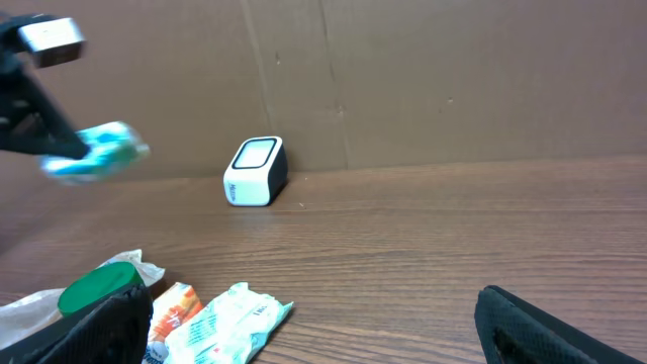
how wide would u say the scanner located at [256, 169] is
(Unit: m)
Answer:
Close to 0.114 m.
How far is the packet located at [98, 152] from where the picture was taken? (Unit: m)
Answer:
Maybe 0.307 m.
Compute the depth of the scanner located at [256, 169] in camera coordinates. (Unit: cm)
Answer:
Roughly 57.0 cm.
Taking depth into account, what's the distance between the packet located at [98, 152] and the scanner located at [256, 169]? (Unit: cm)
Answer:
The distance is about 28.0 cm.
